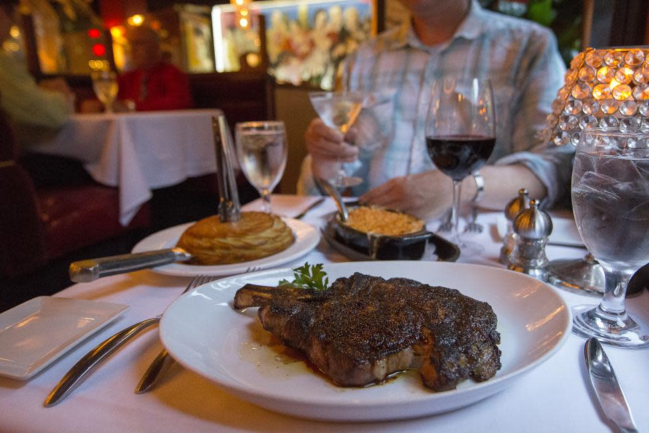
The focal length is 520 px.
### Before I go further, how long is the black cast iron skillet?
About 16.9 cm.

### Farther one, the black cast iron skillet or the dinner fork @ 105,353?
The black cast iron skillet.

